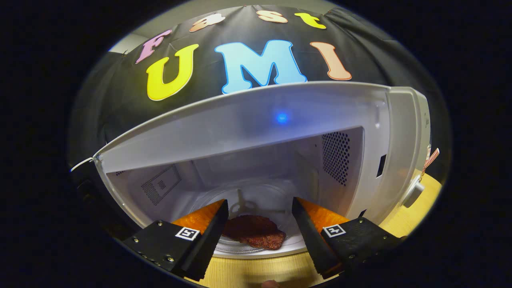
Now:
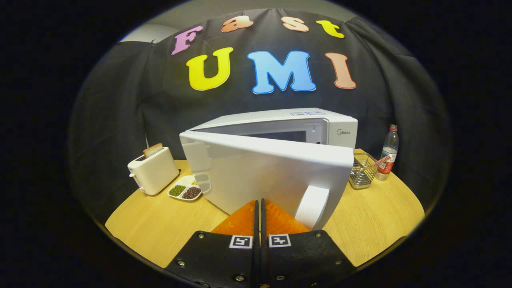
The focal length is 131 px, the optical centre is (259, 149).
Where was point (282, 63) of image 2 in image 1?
[260, 53]
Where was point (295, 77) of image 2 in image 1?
[278, 69]
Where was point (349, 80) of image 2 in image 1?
[343, 70]
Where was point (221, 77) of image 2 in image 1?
[182, 79]
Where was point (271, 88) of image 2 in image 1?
[247, 85]
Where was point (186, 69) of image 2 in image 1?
[145, 77]
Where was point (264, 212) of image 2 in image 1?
on the gripper
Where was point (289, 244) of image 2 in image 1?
on the gripper
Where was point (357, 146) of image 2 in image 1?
hidden
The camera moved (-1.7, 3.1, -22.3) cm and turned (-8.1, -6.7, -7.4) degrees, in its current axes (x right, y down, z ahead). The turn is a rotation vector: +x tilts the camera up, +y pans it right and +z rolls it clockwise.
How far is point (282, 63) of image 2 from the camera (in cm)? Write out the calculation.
Match in image 1: (260, 53)
Lens distortion: too large to triangulate
Estimated depth: about 55.9 cm
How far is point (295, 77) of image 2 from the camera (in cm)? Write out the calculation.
Match in image 1: (278, 69)
Lens distortion: too large to triangulate
Estimated depth: about 58.9 cm
